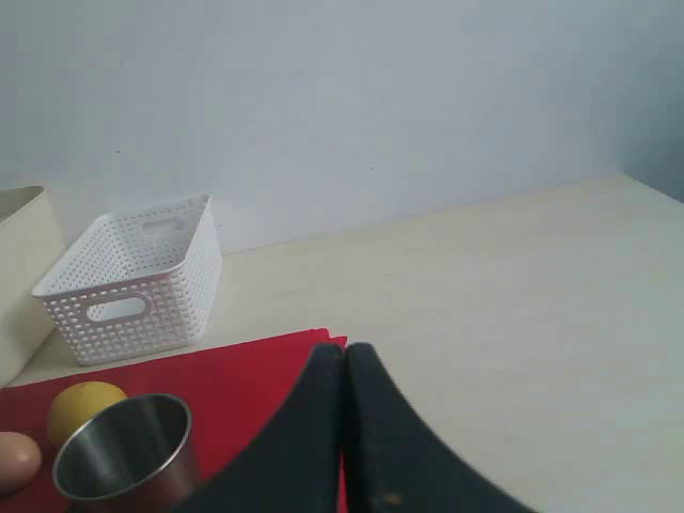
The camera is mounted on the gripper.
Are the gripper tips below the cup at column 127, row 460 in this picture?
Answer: no
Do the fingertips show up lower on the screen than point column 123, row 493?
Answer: no
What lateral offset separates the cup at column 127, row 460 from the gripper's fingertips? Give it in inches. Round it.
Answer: left by 5
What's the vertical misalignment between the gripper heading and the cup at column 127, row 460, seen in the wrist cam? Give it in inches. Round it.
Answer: down by 7
